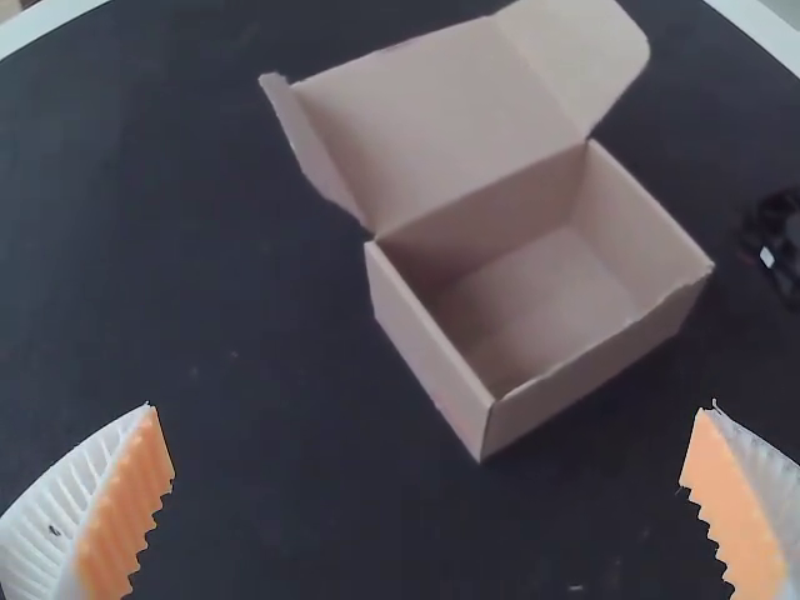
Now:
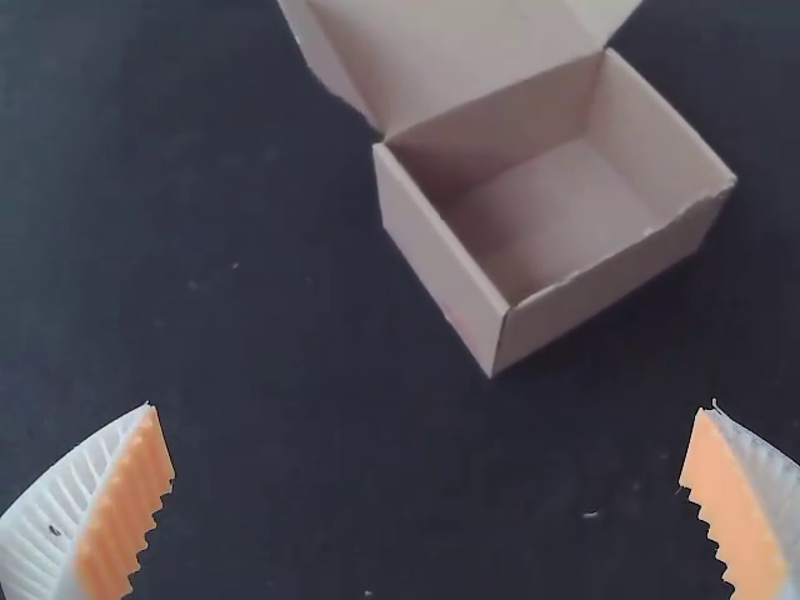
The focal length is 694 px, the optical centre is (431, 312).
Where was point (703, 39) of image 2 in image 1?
[686, 118]
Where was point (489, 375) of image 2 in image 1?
[477, 460]
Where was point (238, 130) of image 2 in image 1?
[233, 218]
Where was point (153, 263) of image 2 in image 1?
[152, 348]
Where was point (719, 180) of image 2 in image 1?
[697, 268]
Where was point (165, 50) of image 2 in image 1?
[160, 132]
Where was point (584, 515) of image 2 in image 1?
[569, 588]
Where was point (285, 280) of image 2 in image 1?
[281, 369]
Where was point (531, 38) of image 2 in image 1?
[517, 132]
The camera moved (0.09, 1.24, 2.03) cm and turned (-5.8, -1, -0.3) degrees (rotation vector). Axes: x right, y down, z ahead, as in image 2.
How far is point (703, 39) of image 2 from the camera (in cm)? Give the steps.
Match in image 1: (686, 118)
Lens distortion: too large to triangulate
Estimated depth ~ 55.9 cm
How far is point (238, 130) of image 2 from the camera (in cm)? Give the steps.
Match in image 1: (233, 218)
Lens distortion: too large to triangulate
Estimated depth ~ 50.1 cm
